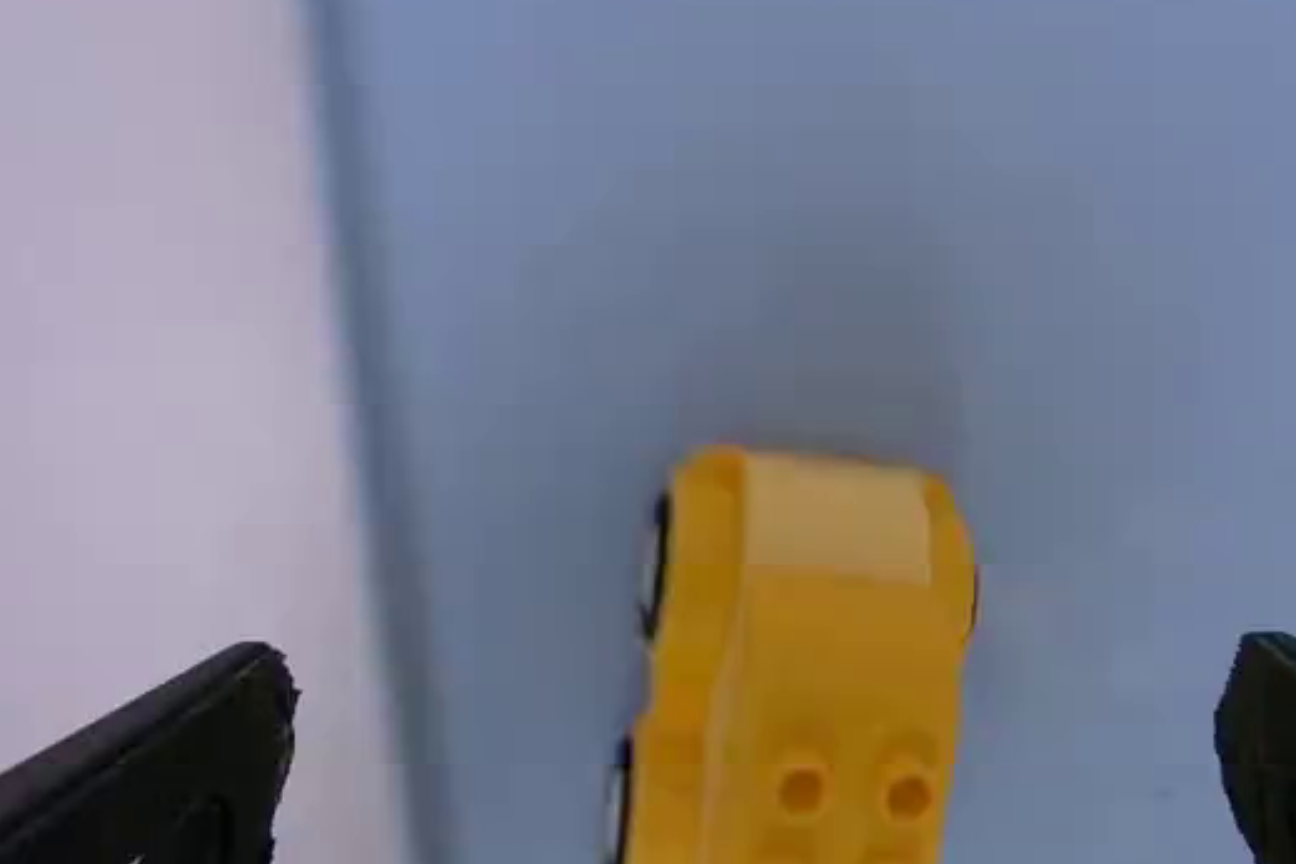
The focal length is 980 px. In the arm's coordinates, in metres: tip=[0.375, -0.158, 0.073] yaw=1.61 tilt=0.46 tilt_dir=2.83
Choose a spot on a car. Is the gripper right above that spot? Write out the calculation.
Car: pixel (807, 610)
Where the gripper would land: (688, 517)
Error right in the picture ≈ 0.016 m
Error up in the picture ≈ -0.010 m
Picture right, in the arm's axes = (cos(yaw), sin(yaw)) = (cos(1.61), sin(1.61)) = (-0.039, 0.999)
Picture up, in the arm's axes = (-sin(yaw), cos(yaw)) = (-0.999, -0.039)
Move = error right · picture right + error up · picture up = 0.016 · (-0.039, 0.999) + (-0.010) · (-0.999, -0.039) = (0.009, 0.016) m
Target = tip + move = (0.375, -0.158) + (0.009, 0.016) = (0.384, -0.142) m
Distance to move = √(0.009² + 0.016²) = 0.018 m
Lined up (within 0.02 m)? 0.018 < 0.02, so yes
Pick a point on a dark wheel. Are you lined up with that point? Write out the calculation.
Dark wheel: pixel (618, 792)
Where the gripper would land: (688, 517)
Error right in the picture ≈ -0.013 m
Error up in the picture ≈ -0.059 m
Picture right, in the arm's axes = (cos(yaw), sin(yaw)) = (cos(1.61), sin(1.61)) = (-0.039, 0.999)
Picture up, in the arm's axes = (-sin(yaw), cos(yaw)) = (-0.999, -0.039)
Move = error right · picture right + error up · picture up = -0.013 · (-0.039, 0.999) + (-0.059) · (-0.999, -0.039) = (0.059, -0.011) m
Target = tip + move = (0.375, -0.158) + (0.059, -0.011) = (0.434, -0.169) m
Distance to move = √(0.059² + (-0.011)²) = 0.060 m
Lined up (within 0.02 m)? 0.060 ≥ 0.02, so no
